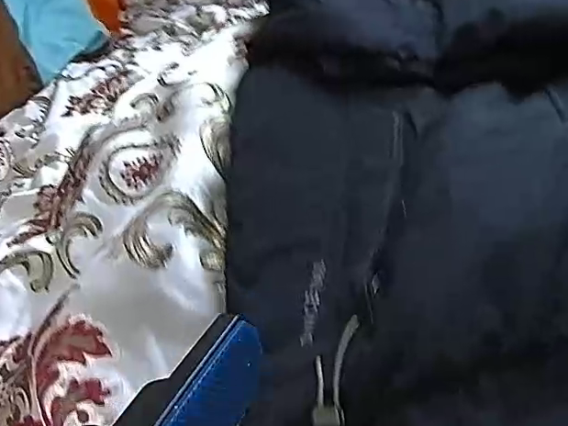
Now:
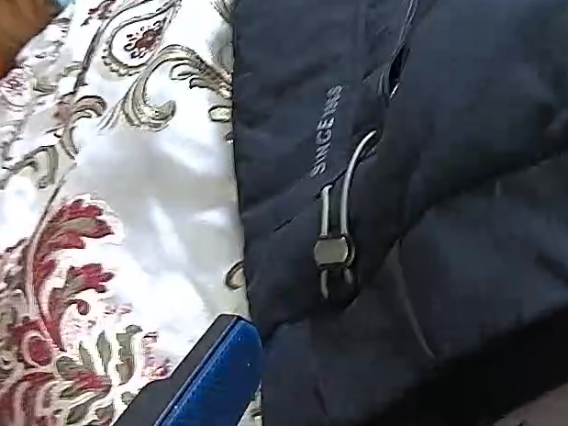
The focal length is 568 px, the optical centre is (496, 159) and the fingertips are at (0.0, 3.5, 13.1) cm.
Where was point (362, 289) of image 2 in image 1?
out of view
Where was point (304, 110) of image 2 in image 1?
[292, 280]
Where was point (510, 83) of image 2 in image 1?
[473, 311]
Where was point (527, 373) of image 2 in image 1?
out of view
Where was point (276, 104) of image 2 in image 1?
[267, 269]
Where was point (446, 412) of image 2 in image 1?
out of view
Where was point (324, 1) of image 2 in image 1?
[312, 178]
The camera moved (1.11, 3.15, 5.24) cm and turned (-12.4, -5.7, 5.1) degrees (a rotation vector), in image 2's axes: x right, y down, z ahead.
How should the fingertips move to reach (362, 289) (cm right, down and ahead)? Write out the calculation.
In image 1: out of view, so can't triangulate
Depth ≈ 14.9 cm
Right of the camera = (x - centre x) · depth / focal length = (362 - 496) · 14.9 / 568 = -3.5 cm
Down from the camera = (y - centre y) · depth / focal length = (289 - 159) · 14.9 / 568 = 3.4 cm
Offset = (right, down, depth) - fingertips = (-3.5, 3.4, 14.9) - (0.0, 3.5, 13.1) = (-3.5, -0.1, 1.8) cm
Is that point where the fingertips would close? no
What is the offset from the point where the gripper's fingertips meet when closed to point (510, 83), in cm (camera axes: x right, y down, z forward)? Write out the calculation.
In image 1: (473, 311)
Lens distortion: small
Corrected for the turn = (473, 311) rotated by (12.4, 5.7, -5.1) degrees = (537, 184)
Parallax in y = 184 - 83 = 101 px
Pixels from centre = 184 - 159 = 25 px
Depth = (focal length · move down - pixels from centre · move ahead) / parallax = (568 · 3.15 - 25 · 5.24) / 101 = (1789.2 - 131) / 101 = 1658.2 / 101 = 16.4 cm
Right of the camera = (x - centre x) · depth / focal length = (510 - 496) · 16.4 / 568 = 0.4 cm
Down from the camera = (y - centre y) · depth / focal length = (83 - 159) · 16.4 / 568 = -2.2 cm
Offset = (right, down, depth) - fingertips = (0.4, -2.2, 16.4) - (0.0, 3.5, 13.1) = (0.4, -5.7, 3.3) cm
Is that point where the fingertips would close? no
